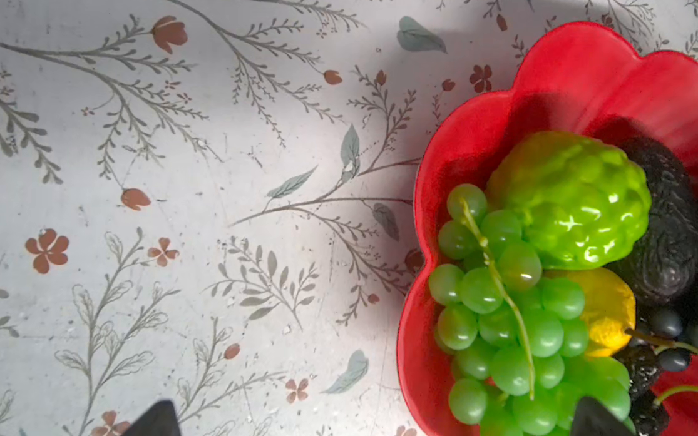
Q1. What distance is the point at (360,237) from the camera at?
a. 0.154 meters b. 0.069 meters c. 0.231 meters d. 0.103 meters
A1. c

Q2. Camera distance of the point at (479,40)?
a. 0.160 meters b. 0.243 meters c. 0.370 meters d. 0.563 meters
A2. b

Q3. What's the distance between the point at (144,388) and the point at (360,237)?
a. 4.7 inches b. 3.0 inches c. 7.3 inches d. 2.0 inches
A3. a

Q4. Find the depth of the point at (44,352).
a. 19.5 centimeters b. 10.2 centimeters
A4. a

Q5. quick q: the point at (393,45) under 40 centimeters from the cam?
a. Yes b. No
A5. a

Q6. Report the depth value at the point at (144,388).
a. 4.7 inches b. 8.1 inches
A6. b

